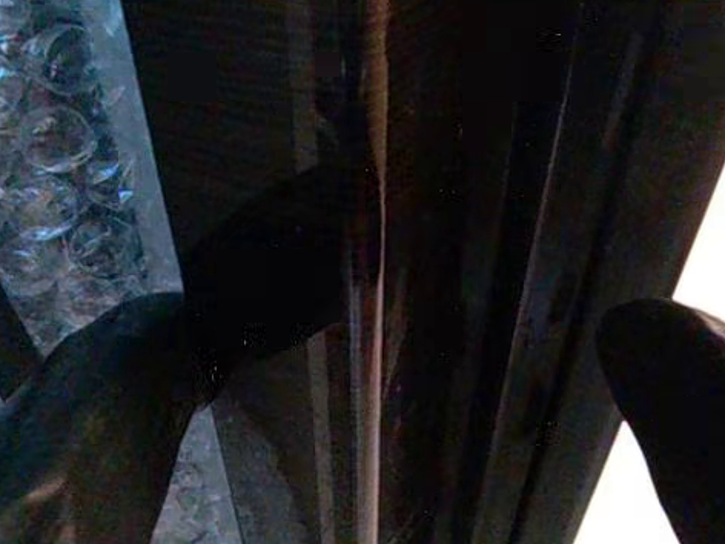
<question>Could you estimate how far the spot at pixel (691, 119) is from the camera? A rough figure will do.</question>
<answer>96 mm.</answer>
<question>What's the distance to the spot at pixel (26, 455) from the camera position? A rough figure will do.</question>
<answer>59 mm.</answer>
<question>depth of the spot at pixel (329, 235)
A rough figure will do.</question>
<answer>78 mm.</answer>
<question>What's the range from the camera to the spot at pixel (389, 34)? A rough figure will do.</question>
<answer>67 mm.</answer>
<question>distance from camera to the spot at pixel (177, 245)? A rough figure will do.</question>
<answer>88 mm.</answer>
